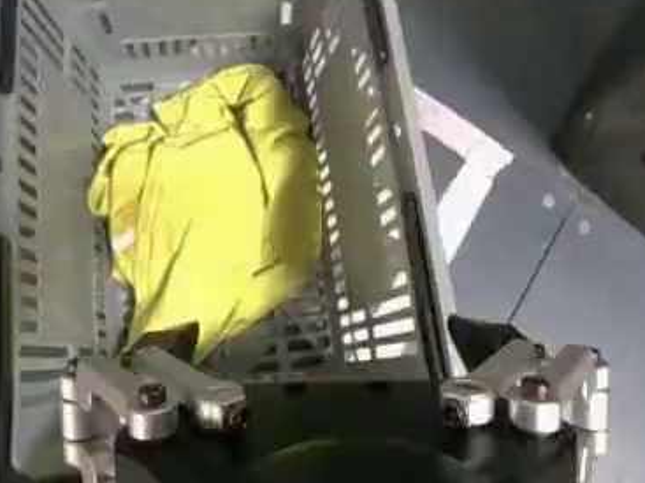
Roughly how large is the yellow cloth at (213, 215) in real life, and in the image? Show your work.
True size: about 24.4 cm
Opposite edges: (178, 93), (245, 326)
Size in the image = sqrt((245 - 178)^2 + (326 - 93)^2) = 242 px
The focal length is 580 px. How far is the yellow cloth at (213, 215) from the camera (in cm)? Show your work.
Depth = focal length * true size / size in the image = 580 * 24.4 / 242 = 58.5 cm
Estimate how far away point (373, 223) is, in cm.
47.2
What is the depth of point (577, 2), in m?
0.76
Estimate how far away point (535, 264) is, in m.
0.66
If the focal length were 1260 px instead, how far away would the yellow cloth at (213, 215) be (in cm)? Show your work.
Depth = focal length * true size / size in the image = 1260 * 24.4 / 242 = 127.0 cm
